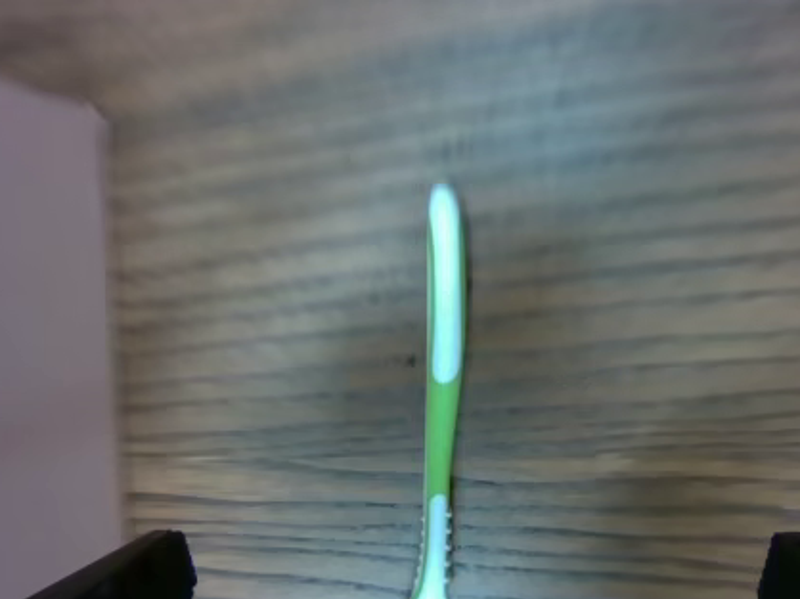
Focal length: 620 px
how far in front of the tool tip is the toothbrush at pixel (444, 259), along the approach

3.1 inches

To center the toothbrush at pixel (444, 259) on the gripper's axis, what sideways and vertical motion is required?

left by 0.2 inches; up by 1.0 inches

